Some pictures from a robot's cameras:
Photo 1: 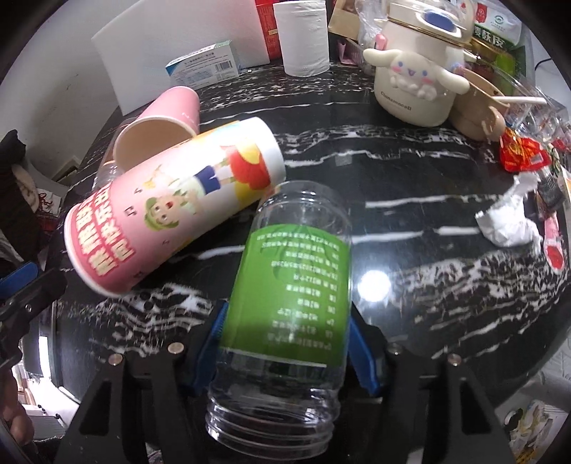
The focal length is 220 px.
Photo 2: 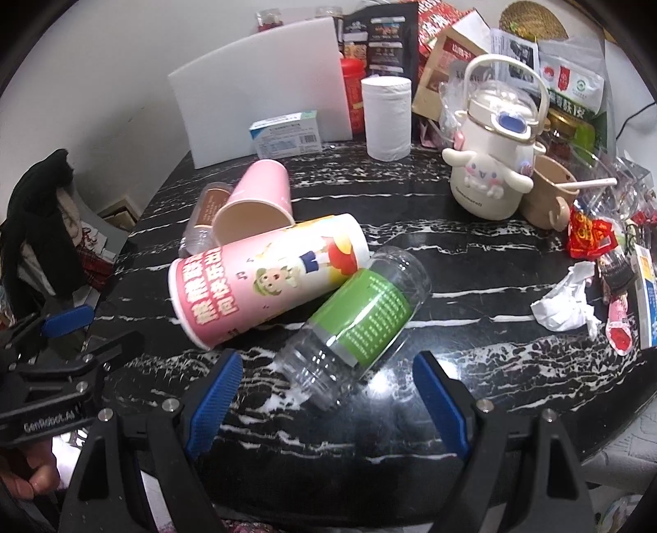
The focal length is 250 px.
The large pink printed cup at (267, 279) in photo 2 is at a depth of 18.8 cm.
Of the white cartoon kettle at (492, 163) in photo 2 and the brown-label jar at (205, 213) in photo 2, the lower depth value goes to the white cartoon kettle.
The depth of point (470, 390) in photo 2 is 17.4 cm.
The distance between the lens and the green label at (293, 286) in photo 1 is 8.2 cm.
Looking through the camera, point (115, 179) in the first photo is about 11.8 cm away.
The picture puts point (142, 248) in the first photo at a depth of 12.2 cm.
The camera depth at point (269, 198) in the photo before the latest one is 11.0 cm.
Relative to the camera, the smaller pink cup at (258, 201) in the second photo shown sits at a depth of 21.9 cm.
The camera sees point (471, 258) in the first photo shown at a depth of 13.5 cm.
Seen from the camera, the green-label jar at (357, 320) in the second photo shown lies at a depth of 16.4 cm.
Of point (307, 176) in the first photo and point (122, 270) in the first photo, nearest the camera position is point (122, 270) in the first photo.
